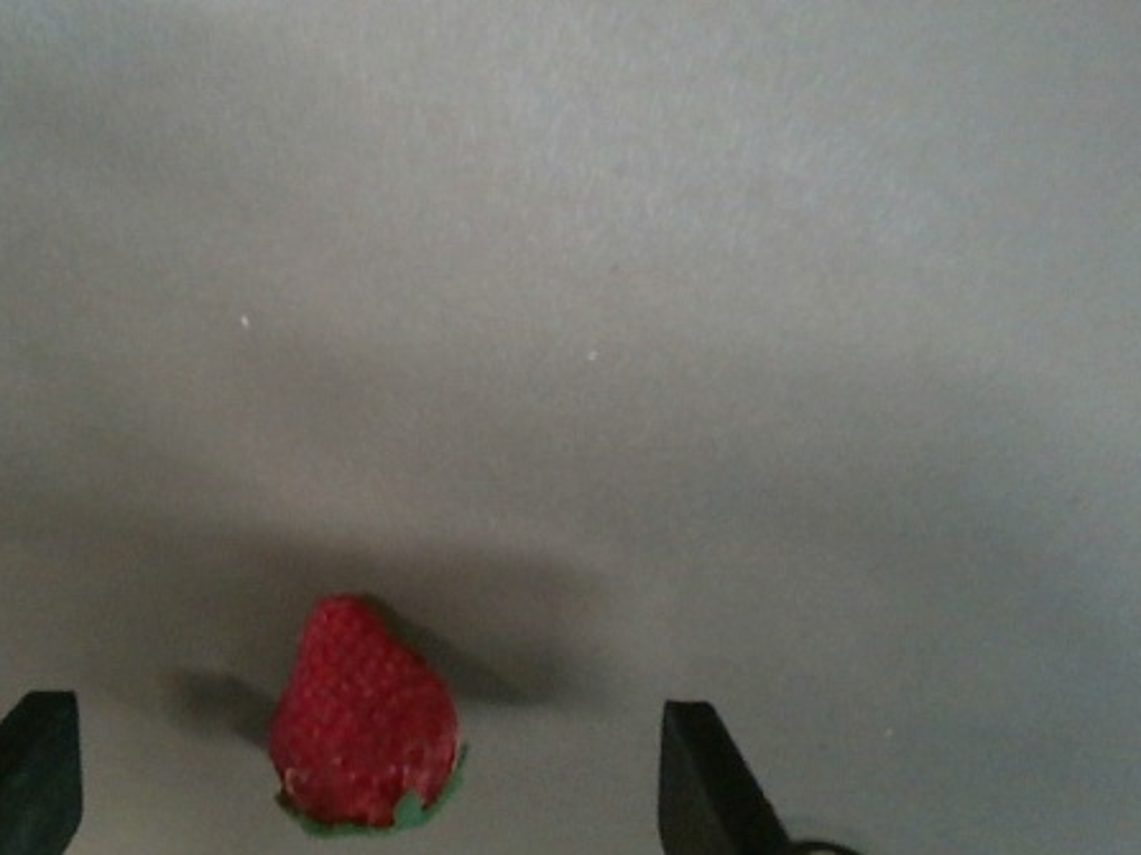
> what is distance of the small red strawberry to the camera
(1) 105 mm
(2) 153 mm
2
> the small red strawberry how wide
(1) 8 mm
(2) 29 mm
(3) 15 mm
2
